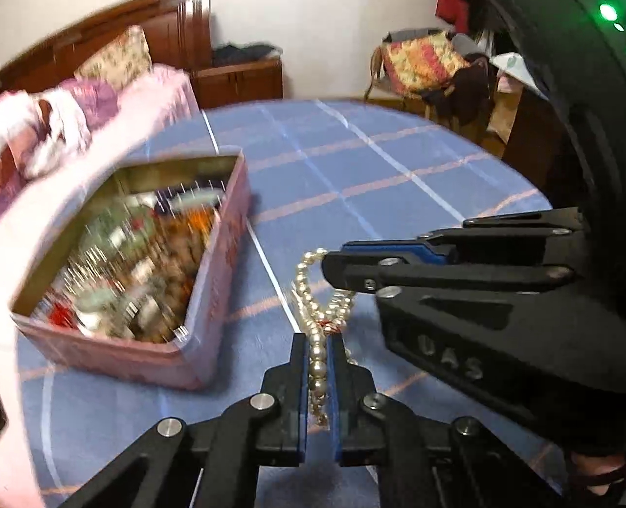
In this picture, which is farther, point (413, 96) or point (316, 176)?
point (413, 96)

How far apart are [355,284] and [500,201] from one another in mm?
251

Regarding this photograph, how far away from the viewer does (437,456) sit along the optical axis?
5.9 centimetres

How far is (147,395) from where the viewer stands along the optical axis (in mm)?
142

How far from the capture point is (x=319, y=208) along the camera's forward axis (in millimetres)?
271

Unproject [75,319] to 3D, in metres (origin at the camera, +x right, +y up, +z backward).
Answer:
(-0.175, -0.046, -0.167)

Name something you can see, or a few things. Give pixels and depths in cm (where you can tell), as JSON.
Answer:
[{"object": "pink tin", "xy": [193, 358], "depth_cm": 13.7}, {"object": "bead necklace", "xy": [316, 299]}]

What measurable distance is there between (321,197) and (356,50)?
2125mm

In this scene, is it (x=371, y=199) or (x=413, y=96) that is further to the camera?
(x=413, y=96)

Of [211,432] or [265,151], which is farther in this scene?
[265,151]

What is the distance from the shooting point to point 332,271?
5.58 inches

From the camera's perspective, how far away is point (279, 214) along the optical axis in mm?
265

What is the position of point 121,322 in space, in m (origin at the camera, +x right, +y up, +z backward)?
(-0.116, -0.040, -0.153)

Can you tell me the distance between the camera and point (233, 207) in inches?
8.68

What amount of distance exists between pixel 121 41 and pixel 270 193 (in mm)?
1788

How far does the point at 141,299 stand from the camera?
0.542ft

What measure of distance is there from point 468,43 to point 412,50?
316 mm

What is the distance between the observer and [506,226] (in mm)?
119
